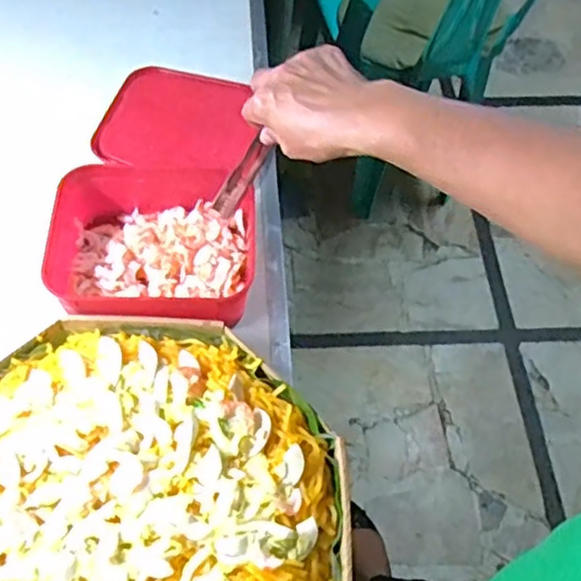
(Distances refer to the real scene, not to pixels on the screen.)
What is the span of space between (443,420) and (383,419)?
12.3 centimetres

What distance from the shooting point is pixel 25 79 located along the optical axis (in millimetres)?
825

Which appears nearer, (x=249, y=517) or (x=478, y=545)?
(x=249, y=517)

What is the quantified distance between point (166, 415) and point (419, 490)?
0.875 metres

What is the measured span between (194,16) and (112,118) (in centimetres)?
22.5

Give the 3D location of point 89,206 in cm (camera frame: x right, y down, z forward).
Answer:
(-21.0, -8.7, 67.8)

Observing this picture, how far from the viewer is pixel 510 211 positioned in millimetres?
423

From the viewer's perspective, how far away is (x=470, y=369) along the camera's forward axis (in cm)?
142.9

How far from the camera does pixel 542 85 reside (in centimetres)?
187.9

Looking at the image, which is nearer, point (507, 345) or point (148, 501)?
point (148, 501)

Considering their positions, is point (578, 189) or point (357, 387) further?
point (357, 387)

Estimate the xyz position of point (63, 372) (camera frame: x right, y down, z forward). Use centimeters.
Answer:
(-19.7, 7.1, 55.9)

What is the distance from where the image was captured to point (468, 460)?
1329 millimetres

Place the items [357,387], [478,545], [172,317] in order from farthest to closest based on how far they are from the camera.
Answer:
1. [357,387]
2. [478,545]
3. [172,317]

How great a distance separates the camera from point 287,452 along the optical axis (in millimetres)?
535

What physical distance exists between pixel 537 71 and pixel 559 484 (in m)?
1.162

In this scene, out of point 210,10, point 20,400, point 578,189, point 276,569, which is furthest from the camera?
point 210,10

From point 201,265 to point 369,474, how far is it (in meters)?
0.779

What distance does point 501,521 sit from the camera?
1.264m

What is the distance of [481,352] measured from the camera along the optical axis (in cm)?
144.8

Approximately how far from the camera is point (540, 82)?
187.9 centimetres

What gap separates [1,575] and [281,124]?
0.392 metres

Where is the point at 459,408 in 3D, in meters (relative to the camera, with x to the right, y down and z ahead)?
(0.349, 0.246, 1.383)
